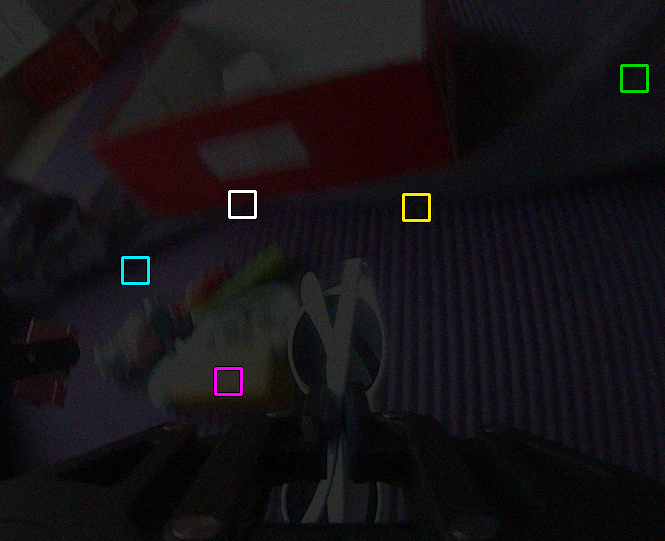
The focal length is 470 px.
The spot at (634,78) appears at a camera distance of 24.3 centimetres.
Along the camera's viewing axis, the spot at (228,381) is 26.3 centimetres out.
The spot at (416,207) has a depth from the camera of 32.7 centimetres.
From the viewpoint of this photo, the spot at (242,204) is 38.8 centimetres away.
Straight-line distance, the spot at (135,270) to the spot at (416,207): 25.8 centimetres.
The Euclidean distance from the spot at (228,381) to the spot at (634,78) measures 32.1 centimetres.
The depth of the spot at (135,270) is 40.8 centimetres.
